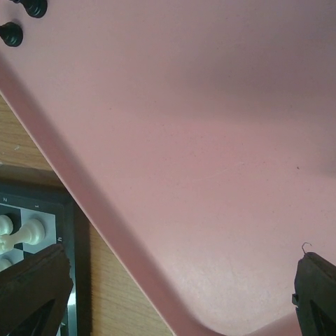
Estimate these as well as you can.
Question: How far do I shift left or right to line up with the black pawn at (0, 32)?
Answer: It comes to 123 mm to the left.

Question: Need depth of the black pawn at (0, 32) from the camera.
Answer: 179 mm, roughly.

